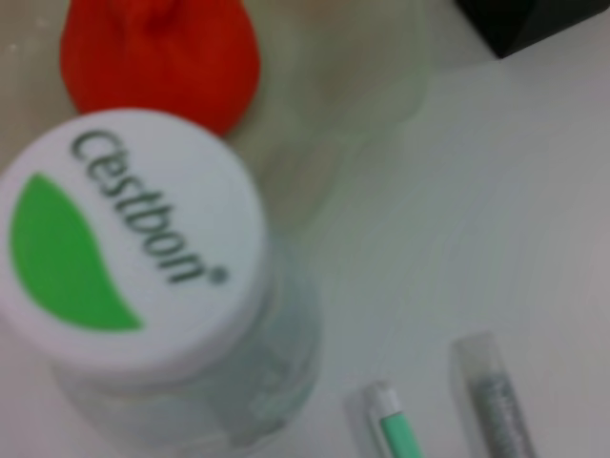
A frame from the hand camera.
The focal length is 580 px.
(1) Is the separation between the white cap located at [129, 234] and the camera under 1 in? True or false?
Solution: false
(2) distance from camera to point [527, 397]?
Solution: 9.3 in
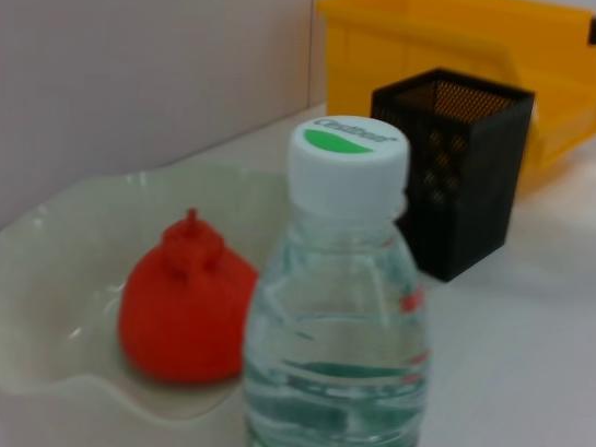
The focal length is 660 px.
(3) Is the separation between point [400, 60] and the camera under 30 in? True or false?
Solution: true
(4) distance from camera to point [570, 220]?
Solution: 19.5 in
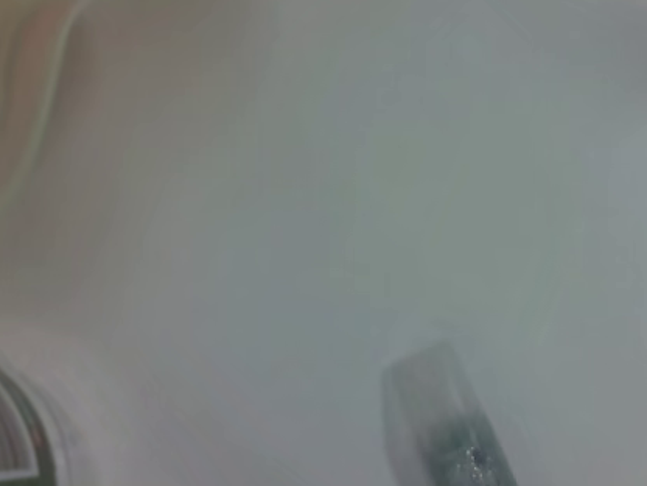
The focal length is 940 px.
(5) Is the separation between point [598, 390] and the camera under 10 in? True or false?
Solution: true
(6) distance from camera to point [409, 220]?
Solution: 8.3 in
